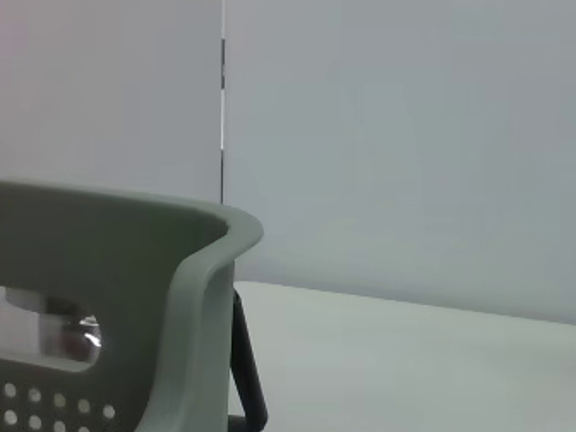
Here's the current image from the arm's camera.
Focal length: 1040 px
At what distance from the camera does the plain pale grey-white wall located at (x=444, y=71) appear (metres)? 0.847
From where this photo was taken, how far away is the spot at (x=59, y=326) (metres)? 0.530
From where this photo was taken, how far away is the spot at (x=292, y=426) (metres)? 0.624
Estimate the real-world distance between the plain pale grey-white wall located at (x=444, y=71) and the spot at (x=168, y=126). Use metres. 0.256
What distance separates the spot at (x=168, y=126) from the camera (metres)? 0.947
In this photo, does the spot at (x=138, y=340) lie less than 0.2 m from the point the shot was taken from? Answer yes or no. no
